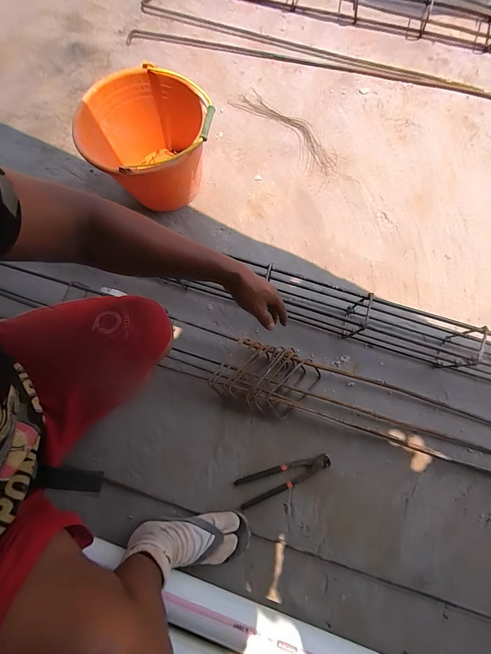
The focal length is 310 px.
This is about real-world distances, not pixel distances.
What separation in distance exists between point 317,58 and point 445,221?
0.766 m

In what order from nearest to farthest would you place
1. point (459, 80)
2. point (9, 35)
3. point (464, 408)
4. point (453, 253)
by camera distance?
point (464, 408)
point (453, 253)
point (459, 80)
point (9, 35)

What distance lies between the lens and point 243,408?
31.24 inches

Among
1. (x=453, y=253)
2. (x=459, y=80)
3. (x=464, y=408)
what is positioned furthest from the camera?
(x=459, y=80)

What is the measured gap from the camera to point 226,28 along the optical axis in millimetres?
1125

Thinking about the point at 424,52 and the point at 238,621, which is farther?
the point at 424,52

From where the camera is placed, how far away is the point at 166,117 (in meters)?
0.894

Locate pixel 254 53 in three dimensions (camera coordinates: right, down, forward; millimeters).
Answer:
(34, -1023, 1144)

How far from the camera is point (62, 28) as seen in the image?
1.246m

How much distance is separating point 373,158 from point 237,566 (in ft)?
3.868

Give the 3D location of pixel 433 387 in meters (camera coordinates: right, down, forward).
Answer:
(0.487, 0.157, 0.792)

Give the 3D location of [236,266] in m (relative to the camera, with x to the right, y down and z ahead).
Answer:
(-0.013, -0.094, 0.476)

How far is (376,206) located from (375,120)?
1.087ft

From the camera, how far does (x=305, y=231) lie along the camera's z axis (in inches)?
35.42

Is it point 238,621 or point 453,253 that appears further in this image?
point 453,253

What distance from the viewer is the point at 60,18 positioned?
4.101ft

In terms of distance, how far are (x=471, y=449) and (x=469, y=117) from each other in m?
1.023

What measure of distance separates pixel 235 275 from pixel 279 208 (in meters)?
0.551

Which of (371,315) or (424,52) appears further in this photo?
(424,52)

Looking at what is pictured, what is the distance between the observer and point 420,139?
980 millimetres

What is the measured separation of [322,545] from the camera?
0.719m

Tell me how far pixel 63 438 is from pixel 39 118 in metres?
1.222

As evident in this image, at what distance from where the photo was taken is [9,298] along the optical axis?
786 millimetres
